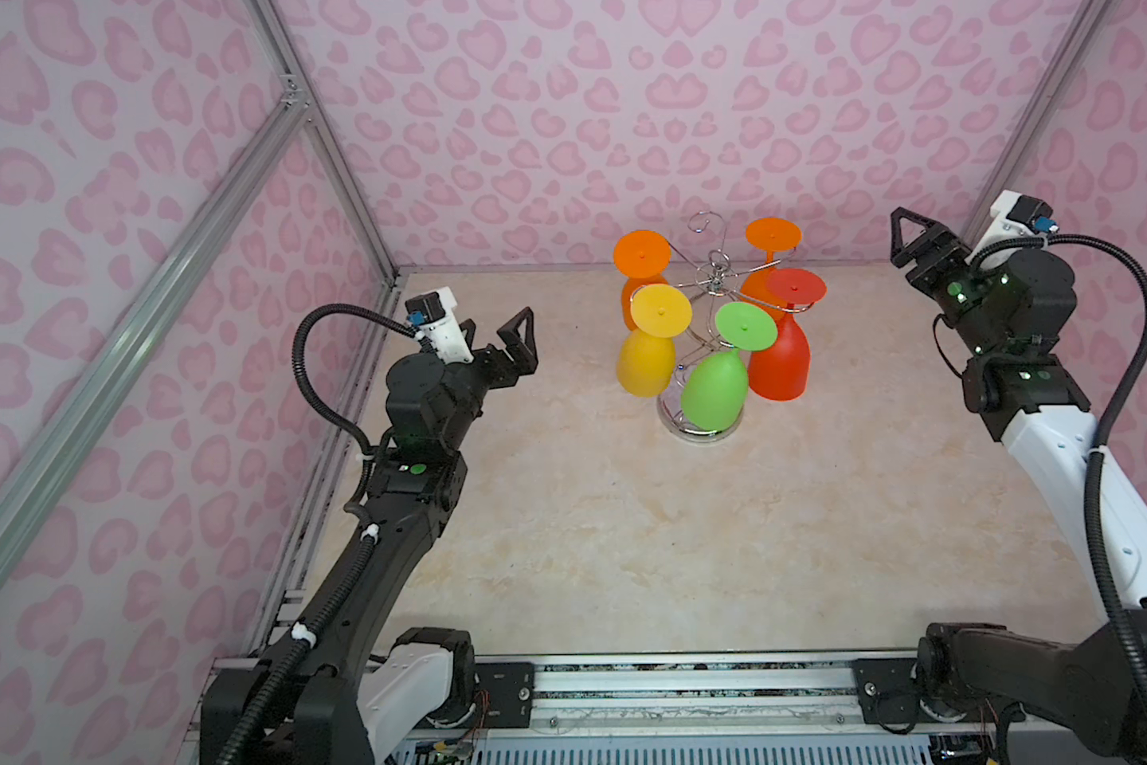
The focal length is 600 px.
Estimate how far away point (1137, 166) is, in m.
0.828
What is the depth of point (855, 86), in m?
0.975
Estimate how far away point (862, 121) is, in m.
1.019
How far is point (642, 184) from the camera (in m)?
1.116
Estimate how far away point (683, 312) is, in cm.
71.8
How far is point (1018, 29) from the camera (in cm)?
90.1
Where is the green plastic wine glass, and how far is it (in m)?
(745, 329), 0.701 m
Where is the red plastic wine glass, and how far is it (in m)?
(784, 368), 0.815 m
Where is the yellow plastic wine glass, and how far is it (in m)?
(648, 349), 0.797 m
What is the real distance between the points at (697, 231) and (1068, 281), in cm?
43.4
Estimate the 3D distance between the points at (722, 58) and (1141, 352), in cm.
67.8
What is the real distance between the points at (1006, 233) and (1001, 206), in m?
0.029
